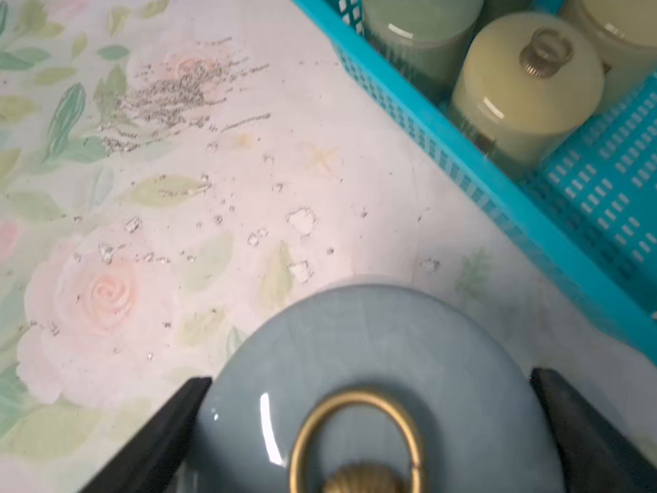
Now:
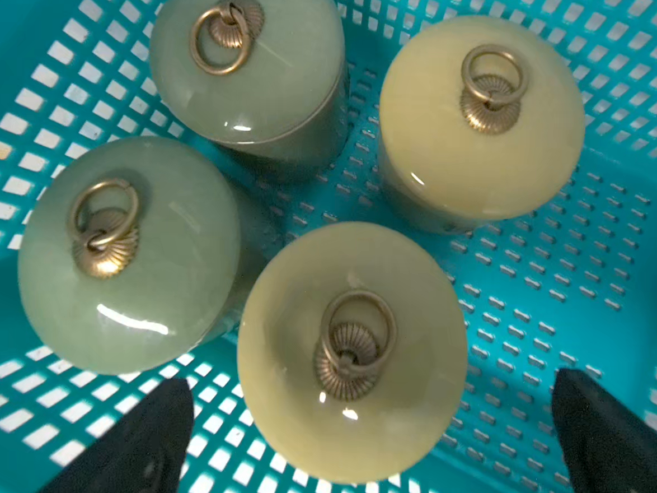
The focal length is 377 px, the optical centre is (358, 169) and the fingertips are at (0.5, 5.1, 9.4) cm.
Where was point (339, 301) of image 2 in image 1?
[546, 26]
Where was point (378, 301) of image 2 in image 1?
[566, 35]
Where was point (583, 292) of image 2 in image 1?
out of view
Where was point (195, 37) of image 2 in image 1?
out of view
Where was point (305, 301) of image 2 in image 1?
[521, 29]
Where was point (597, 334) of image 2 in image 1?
out of view
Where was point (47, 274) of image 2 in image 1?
out of view
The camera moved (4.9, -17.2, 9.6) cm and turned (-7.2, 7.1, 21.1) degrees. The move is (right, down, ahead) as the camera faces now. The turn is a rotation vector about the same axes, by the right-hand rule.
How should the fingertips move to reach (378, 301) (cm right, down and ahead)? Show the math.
Same point in image 1: (566, 35)
Lens distortion: small
Without the rotation = (566, 35) rotated by (7.2, -7.1, -21.1) degrees = (451, -72)
Shift in y = -72 − 301 = -373 px
Pixels from centre = -72 − 169 = -241 px
Depth = (focal length × move down − pixels from centre × move ahead) ÷ shift = (377 × (-17.2) − (-241) × 9.6) ÷ (-373) = (-6484.4 − (-2313.6)) ÷ (-373) = -4170.8 ÷ (-373) = 11.2 cm
Right of the camera ≈ 0.6 cm
Down from the camera ≈ 3.6 cm
Offset = (right, down, depth) − fingertips = (0.6, 3.6, 11.2) − (0.5, 5.1, 9.4) = (0.1, -1.5, 1.8) cm
Between the fingers? no
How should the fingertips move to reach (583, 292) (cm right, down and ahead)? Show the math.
Same point in image 1: out of view, so can't triangulate
Depth ≈ 22.5 cm
Right of the camera ≈ 13.4 cm
Down from the camera ≈ 6.8 cm
Offset = (right, down, depth) − fingertips = (13.4, 6.8, 22.5) − (0.5, 5.1, 9.4) = (12.9, 1.7, 13.1) cm
Between the fingers? no
